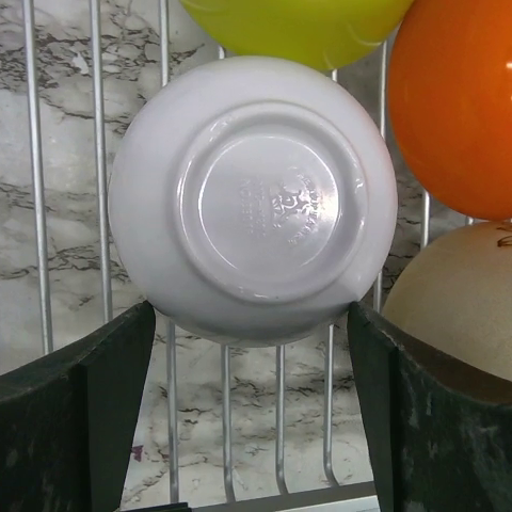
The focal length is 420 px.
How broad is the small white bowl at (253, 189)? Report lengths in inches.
3.6 inches.
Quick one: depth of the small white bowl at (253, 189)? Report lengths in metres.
0.122 metres.
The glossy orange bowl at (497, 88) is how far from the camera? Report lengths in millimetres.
145 millimetres.
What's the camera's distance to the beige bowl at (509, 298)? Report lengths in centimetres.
15.0 centimetres.
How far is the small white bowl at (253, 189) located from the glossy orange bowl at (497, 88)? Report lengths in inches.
3.8 inches.
